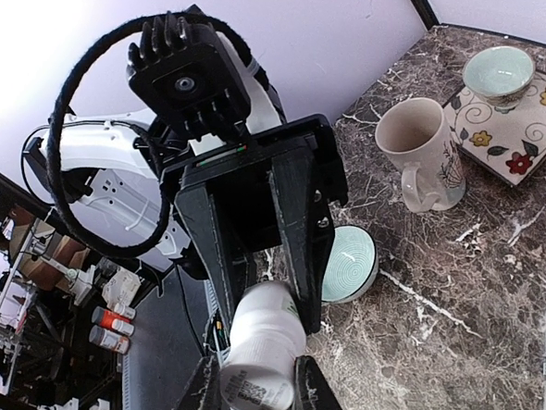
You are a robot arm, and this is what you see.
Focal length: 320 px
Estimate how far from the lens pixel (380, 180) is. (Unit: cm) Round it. Looks like 51cm.
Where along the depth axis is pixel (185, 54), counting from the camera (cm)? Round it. Estimated at 13cm.
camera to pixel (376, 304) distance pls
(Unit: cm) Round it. 40cm or so.
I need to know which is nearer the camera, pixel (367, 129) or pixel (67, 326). Pixel (367, 129) is closer to the camera.
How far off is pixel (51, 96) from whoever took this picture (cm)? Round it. Somewhere near 52cm.
